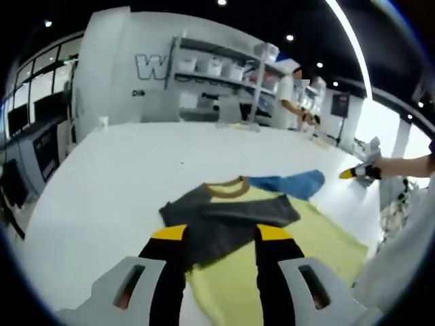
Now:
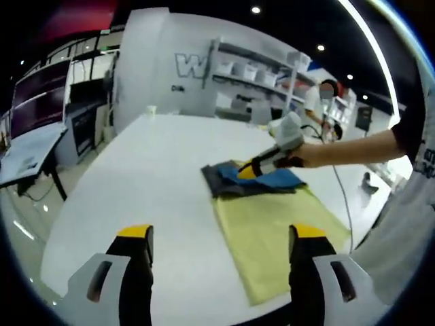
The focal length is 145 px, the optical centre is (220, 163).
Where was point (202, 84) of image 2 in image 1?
[165, 85]
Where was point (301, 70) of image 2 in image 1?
[269, 61]
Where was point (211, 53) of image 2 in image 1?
[172, 51]
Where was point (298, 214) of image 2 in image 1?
[311, 251]
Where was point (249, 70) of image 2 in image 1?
[213, 66]
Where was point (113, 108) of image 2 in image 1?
[73, 123]
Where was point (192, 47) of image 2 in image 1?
[153, 47]
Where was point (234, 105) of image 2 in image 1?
[199, 104]
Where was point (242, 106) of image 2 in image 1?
[209, 104]
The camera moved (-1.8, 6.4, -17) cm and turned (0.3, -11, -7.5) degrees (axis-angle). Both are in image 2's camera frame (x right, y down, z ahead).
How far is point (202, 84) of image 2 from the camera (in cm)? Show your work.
Match in image 1: (165, 85)
Lens distortion: too large to triangulate
Depth: about 246.8 cm
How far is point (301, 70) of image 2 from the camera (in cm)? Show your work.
Match in image 1: (269, 61)
Lens distortion: too large to triangulate
Depth: about 216.1 cm
